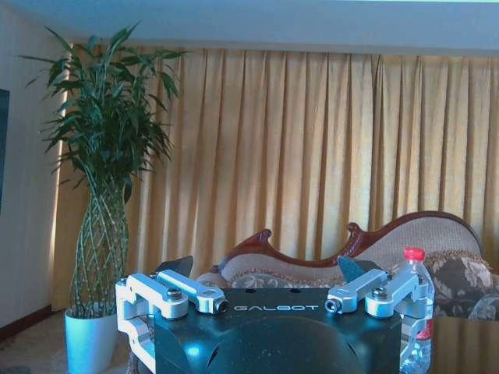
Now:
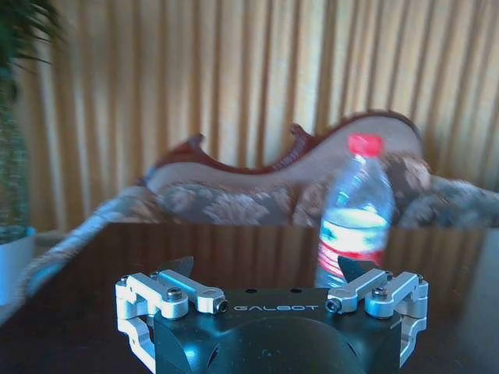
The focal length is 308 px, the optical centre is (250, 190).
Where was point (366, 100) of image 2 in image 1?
[417, 200]
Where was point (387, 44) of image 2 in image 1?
[432, 152]
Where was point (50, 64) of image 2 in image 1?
[152, 171]
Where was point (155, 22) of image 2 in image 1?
[233, 139]
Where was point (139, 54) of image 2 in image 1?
[218, 163]
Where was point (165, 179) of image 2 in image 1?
[237, 268]
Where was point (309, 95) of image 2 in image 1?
[362, 196]
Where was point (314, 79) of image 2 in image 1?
[367, 182]
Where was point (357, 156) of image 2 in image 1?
[409, 260]
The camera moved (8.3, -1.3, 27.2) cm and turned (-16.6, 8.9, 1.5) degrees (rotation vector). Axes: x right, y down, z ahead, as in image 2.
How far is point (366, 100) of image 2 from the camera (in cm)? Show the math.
Same point in image 1: (417, 200)
Lens distortion: small
Without the rotation = (417, 200) rotated by (16.6, -8.9, -1.5) degrees = (363, 108)
Parallax in y = 108 - 100 = 8 px, too small to triangulate
Estimated depth: about 234.0 cm
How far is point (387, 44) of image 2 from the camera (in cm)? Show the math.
Same point in image 1: (432, 152)
Lens distortion: small
Without the rotation = (432, 152) rotated by (16.6, -8.9, -1.5) degrees = (382, 58)
Parallax in y = 58 - 44 = 14 px
Pixels from centre = 58 - 190 = -132 px
Depth = (focal length * move down - pixels from centre * move ahead) / parallax = (308 * (-1.3) - (-132) * 27.2) / 14 = (-400.4 - (-3590.4)) / 14 = 3190 / 14 = 227.9 cm
